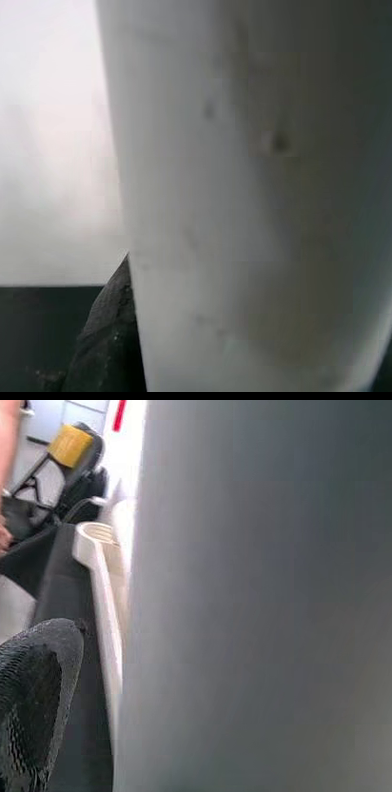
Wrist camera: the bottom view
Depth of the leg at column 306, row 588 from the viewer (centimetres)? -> approximately 5.3 centimetres
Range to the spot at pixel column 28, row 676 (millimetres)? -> approximately 69 millimetres
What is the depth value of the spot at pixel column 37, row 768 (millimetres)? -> approximately 71 millimetres
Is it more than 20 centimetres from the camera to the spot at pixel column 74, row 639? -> nope
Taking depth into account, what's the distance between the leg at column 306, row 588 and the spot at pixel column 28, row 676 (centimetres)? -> approximately 5.1 centimetres
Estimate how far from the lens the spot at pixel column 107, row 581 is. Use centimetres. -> approximately 38.1 centimetres
